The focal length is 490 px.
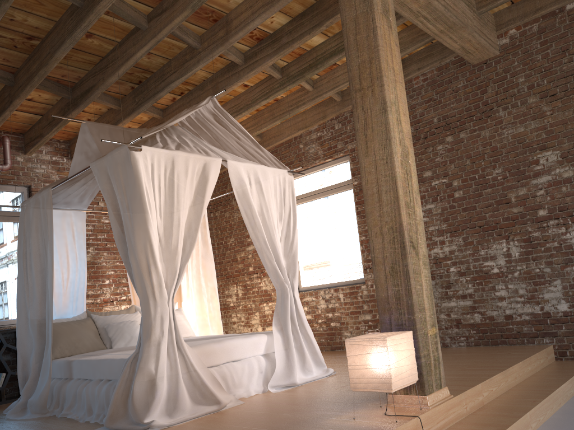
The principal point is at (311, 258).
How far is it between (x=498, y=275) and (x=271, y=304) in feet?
11.8

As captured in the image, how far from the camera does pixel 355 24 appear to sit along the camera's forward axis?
3.46 meters

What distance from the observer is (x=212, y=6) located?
456 centimetres

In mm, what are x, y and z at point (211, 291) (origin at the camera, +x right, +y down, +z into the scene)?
(-1219, 412, 6032)

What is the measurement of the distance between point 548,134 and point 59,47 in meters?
4.77

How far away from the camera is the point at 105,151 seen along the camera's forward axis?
433 cm

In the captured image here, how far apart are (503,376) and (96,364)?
133 inches

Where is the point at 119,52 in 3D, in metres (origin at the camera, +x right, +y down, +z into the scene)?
(-1.90, -2.02, 4.86)

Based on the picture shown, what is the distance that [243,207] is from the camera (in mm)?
4547

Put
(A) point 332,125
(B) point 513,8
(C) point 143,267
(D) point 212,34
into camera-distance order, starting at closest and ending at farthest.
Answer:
(C) point 143,267 → (D) point 212,34 → (B) point 513,8 → (A) point 332,125

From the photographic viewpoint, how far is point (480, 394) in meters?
3.63

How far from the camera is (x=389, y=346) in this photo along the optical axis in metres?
2.92

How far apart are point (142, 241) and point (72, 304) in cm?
224

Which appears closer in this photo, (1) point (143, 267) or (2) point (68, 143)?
(1) point (143, 267)

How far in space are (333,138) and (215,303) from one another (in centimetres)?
281

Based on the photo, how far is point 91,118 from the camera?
6.38 meters

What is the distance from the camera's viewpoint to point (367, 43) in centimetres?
339

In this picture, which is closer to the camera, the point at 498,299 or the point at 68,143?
the point at 498,299

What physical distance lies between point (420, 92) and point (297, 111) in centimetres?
160

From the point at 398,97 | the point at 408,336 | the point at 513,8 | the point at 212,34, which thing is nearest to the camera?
the point at 408,336

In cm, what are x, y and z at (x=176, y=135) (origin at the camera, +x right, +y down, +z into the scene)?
(-127, -115, 464)

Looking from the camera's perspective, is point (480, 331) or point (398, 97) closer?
point (398, 97)

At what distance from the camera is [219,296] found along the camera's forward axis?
28.1 ft
